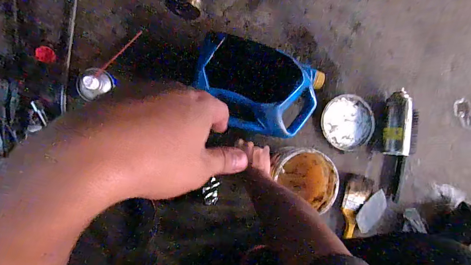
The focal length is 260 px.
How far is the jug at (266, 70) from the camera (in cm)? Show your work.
Edge pixels: (195, 68), (316, 107)
True span across the view ≈ 31.5 cm
Span in pixels = √((316 − 195)² + (107 − 68)²) = 127 px
Distance = focal length × true span / span in pixels = 260 × 31.5 / 127 = 64.5 cm
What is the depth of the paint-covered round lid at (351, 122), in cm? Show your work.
Edge pixels: (347, 93), (348, 151)
True span across the view ≈ 16.4 cm
Span in pixels = √((348 − 347)² + (151 − 93)²) = 58 px
Distance = focal length × true span / span in pixels = 260 × 16.4 / 58 = 73.5 cm
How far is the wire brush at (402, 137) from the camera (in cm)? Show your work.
Edge pixels: (404, 88), (392, 200)
True span across the view ≈ 31.6 cm
Span in pixels = √((404 − 392)² + (200 − 88)²) = 113 px
Distance = focal length × true span / span in pixels = 260 × 31.6 / 113 = 72.7 cm
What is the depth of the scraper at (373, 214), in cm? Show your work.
Edge pixels: (384, 194), (358, 229)
True span across the view ≈ 12.2 cm
Span in pixels = √((384 − 358)² + (229 − 194)²) = 44 px
Distance = focal length × true span / span in pixels = 260 × 12.2 / 44 = 72.1 cm
